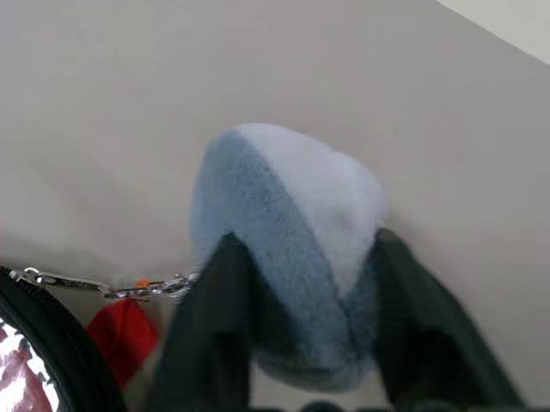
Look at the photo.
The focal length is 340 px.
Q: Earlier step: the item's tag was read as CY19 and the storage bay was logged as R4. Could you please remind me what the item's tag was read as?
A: CY19
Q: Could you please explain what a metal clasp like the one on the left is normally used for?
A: It is normally used to attach one item to another so that it can be unhooked again.
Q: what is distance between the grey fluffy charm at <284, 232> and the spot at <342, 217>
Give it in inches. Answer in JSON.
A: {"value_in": 0.5}
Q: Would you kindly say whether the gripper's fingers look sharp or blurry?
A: They look blurry
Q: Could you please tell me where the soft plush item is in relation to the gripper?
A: Between the gripper's fingers
